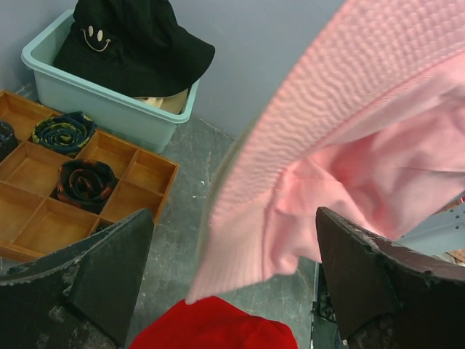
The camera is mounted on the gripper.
When the wooden compartment tray @ (39, 225) is moved to the red fabric @ (208, 323), is the motion up or down in the image? down
in the photo, which way should the gripper shift sideways to get in line with the red fabric @ (208, 323)? left
To bring the wooden compartment tray @ (39, 225) to the red fabric @ (208, 323), should the robot move it toward the left or the right side of the image? right
